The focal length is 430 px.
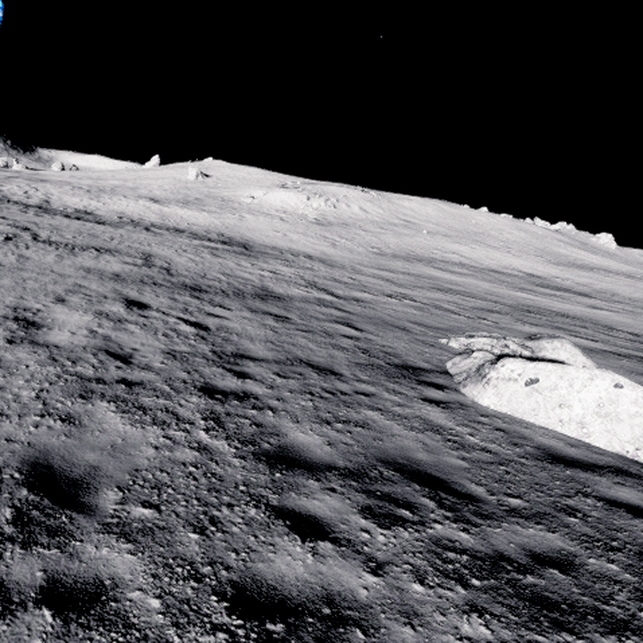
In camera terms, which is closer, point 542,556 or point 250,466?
point 542,556

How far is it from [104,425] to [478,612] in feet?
14.5

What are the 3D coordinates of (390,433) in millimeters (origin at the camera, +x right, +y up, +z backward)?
(998, -1648, -6643)

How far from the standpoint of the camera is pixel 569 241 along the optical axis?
72.7 m

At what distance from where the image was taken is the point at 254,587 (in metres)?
3.32

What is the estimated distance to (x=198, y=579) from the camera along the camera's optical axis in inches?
129

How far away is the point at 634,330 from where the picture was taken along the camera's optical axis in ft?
77.6

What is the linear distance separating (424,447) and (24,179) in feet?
215

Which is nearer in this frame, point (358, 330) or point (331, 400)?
point (331, 400)

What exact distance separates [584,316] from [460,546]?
24909 mm

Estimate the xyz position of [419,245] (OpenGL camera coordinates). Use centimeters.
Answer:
(1013, 817, -4637)

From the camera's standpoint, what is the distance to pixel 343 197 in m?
59.2

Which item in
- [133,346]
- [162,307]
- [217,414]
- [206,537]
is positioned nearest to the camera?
[206,537]

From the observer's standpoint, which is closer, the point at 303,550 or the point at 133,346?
the point at 303,550

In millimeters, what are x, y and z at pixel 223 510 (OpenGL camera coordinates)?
(-946, -1793, -4148)

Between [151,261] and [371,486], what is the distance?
15.7 meters

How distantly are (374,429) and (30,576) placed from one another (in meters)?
4.66

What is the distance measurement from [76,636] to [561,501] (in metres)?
5.21

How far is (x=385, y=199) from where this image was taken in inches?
2610

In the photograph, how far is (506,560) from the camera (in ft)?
13.9

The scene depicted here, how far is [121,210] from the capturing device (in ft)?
126

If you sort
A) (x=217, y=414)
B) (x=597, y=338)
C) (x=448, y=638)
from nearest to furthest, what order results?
1. (x=448, y=638)
2. (x=217, y=414)
3. (x=597, y=338)

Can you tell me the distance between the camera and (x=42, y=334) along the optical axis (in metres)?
8.10
